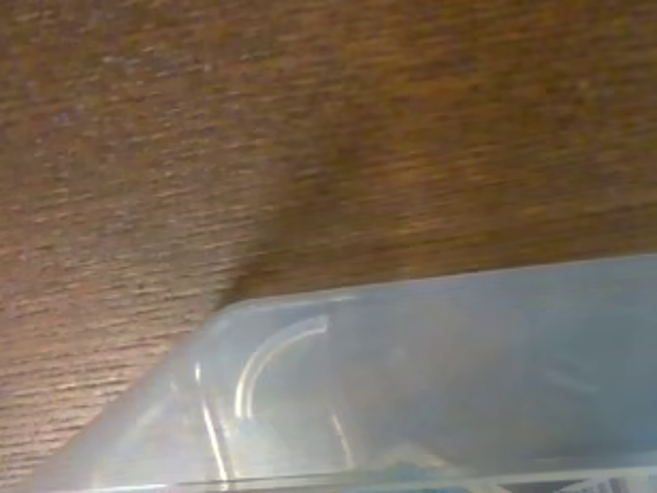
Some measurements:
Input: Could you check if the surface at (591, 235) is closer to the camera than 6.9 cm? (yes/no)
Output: no
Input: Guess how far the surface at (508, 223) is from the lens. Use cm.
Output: ~12.1 cm
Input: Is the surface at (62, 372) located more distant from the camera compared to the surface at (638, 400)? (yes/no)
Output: yes
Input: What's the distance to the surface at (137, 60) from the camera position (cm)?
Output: ~12.9 cm
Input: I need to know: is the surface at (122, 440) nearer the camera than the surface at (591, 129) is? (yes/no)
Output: no
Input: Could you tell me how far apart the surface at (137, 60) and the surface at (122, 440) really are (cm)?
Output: ~7.8 cm
